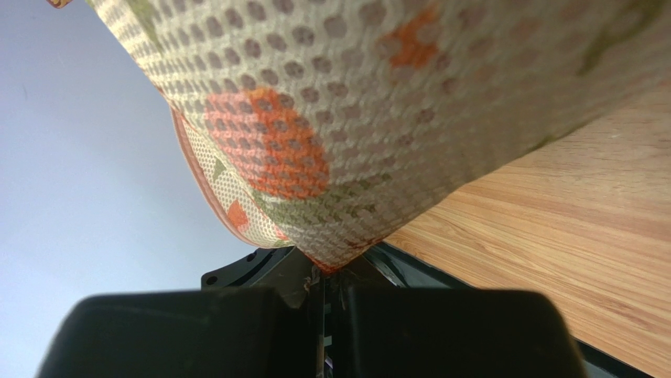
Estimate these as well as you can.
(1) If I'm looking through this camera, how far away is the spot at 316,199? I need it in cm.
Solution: 7.8
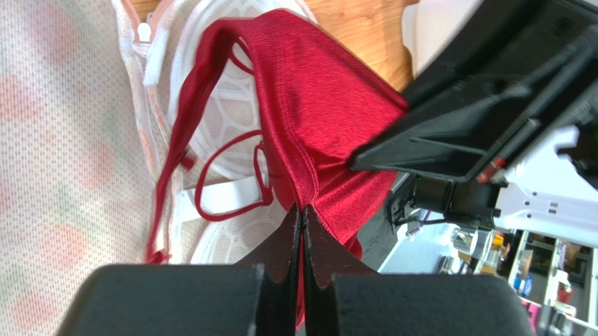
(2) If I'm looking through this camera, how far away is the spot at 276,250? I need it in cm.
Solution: 8.7
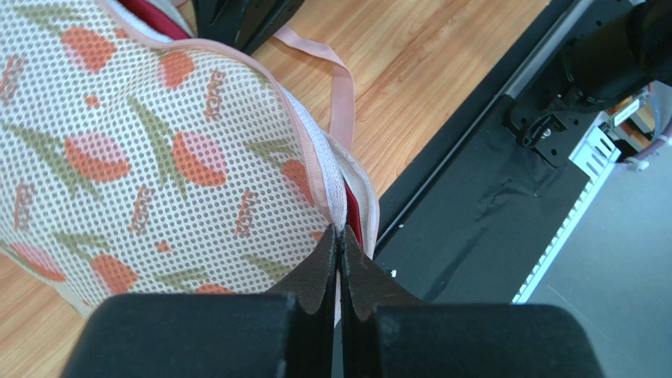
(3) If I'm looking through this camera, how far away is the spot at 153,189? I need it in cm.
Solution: 17.8
